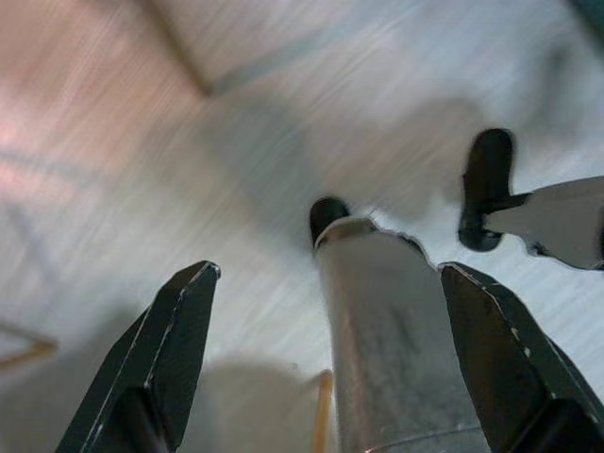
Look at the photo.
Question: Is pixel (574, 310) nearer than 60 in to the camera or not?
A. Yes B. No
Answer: A. Yes

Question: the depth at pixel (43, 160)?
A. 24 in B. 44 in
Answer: A. 24 in

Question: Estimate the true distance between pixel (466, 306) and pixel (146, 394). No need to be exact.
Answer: 3 in

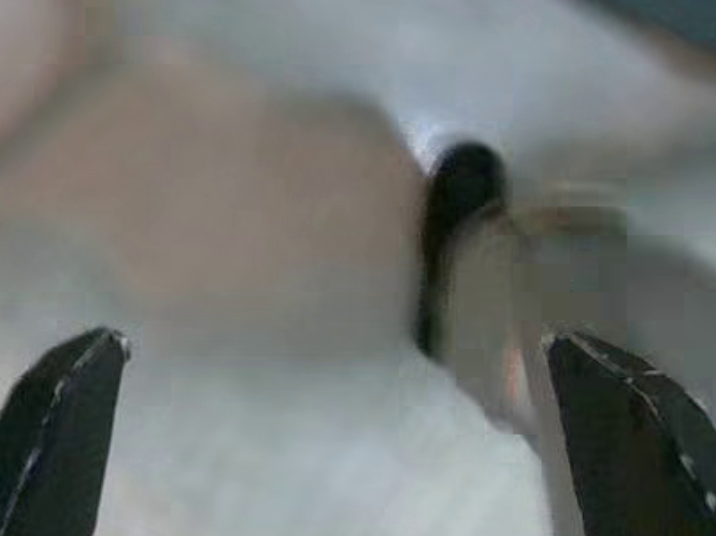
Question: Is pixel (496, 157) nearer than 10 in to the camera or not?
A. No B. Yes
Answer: A. No

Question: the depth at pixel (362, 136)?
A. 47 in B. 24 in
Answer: B. 24 in

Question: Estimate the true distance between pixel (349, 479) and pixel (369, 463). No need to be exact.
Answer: 1 in

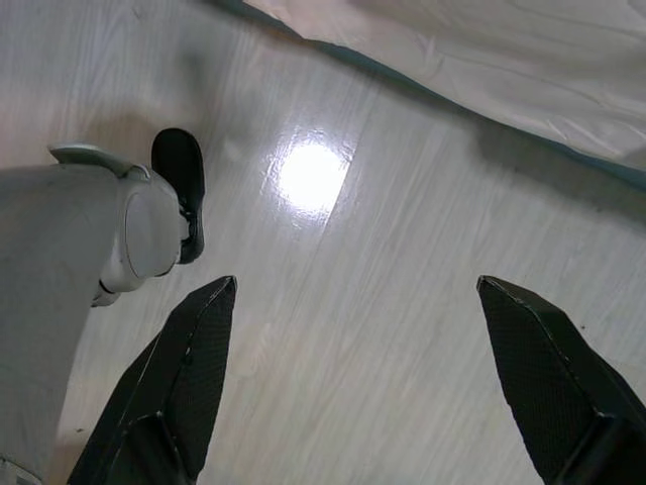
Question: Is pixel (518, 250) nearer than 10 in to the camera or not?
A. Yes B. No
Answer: B. No

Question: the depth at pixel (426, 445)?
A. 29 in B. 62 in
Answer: A. 29 in

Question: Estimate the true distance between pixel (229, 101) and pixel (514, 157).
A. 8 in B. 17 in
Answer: B. 17 in

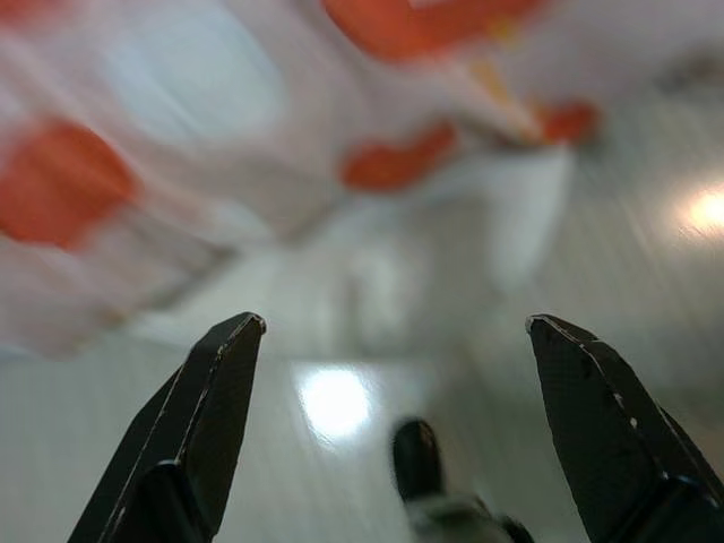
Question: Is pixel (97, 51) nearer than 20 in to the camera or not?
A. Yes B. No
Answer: A. Yes

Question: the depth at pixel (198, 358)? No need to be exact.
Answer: 3 in

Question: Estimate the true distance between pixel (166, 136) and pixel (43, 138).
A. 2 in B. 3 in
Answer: A. 2 in

